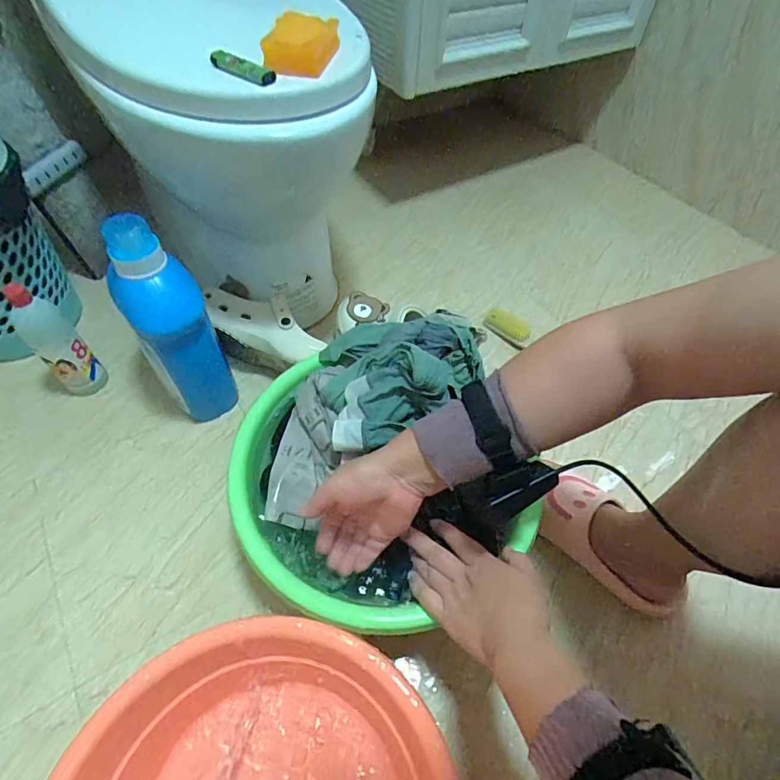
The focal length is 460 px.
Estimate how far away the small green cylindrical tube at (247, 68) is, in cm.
47.2
